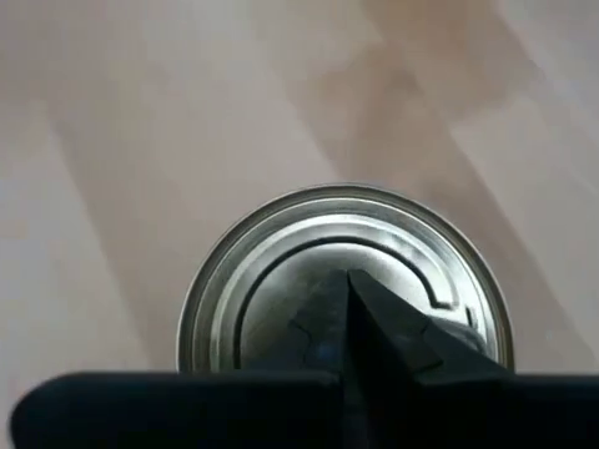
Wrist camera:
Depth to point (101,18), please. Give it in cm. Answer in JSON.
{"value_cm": 15.5}

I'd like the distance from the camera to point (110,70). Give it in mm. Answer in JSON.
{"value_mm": 151}

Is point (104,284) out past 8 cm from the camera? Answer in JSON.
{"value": true}

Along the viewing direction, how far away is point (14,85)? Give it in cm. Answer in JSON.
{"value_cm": 15.2}

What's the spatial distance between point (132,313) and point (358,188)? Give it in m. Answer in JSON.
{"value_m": 0.085}

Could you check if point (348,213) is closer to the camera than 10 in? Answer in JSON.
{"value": true}

